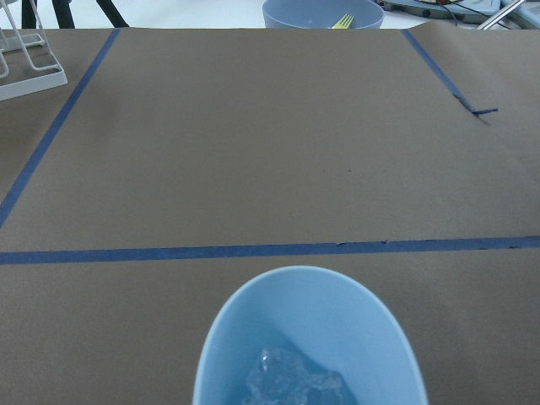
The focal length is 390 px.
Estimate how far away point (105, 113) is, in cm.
37.7
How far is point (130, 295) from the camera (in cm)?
23.2
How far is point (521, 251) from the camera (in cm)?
26.4
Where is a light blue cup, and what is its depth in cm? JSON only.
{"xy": [314, 310], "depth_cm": 18.1}
